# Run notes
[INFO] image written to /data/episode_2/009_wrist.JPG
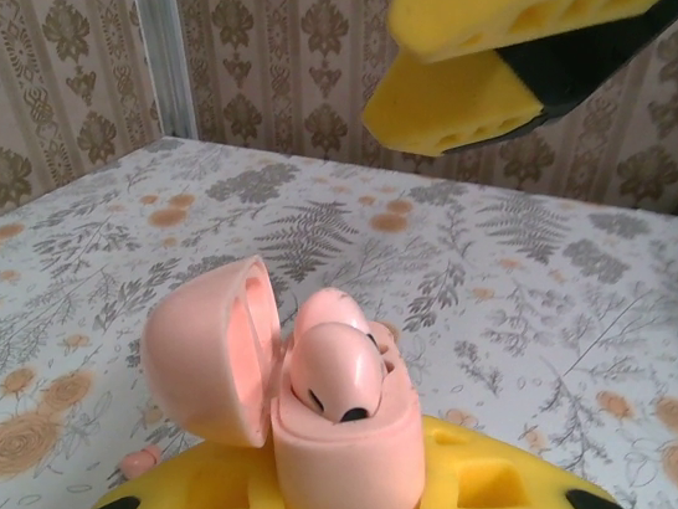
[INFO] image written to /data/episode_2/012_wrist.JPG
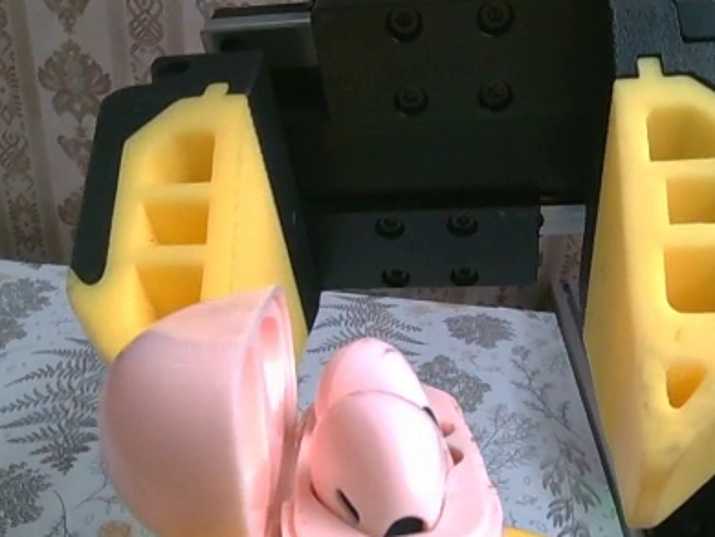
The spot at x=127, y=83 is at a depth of 67.2 cm.
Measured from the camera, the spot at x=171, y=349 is 6.4 cm away.
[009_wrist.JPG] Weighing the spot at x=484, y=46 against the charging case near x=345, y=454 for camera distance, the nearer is the charging case near x=345, y=454.
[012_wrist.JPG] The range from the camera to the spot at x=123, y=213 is 11.1 cm.
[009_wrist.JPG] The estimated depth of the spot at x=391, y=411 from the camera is 6.1 cm.
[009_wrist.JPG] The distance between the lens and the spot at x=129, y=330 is 37.2 cm.
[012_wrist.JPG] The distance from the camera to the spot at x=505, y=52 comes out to 12.8 cm.
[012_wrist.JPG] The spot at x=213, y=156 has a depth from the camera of 11.7 cm.
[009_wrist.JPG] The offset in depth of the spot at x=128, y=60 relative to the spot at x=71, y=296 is 28.9 cm.
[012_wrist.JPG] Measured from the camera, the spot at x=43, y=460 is 45.3 cm away.
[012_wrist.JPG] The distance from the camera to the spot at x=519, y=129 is 13.9 cm.
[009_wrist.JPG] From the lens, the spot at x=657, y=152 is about 55.7 cm away.
